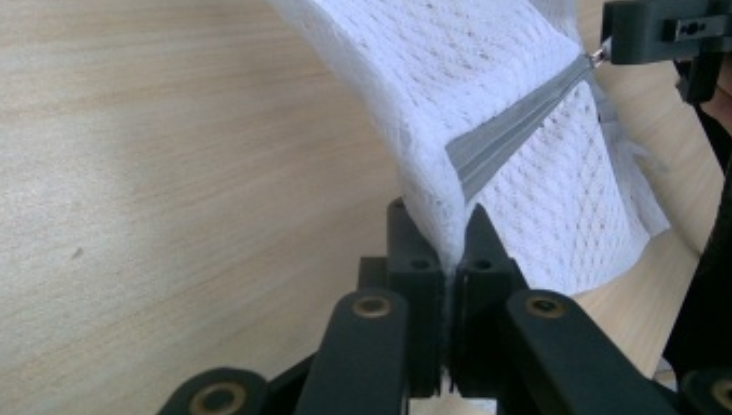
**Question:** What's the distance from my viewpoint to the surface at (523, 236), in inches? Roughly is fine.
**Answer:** 7

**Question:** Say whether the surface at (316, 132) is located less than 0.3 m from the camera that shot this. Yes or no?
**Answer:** yes

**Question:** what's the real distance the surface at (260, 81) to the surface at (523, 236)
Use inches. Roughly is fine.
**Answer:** 4

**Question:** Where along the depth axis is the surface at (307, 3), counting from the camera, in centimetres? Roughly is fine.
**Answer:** 10

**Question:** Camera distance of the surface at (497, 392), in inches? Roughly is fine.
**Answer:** 3

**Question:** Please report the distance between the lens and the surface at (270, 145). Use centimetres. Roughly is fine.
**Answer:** 13

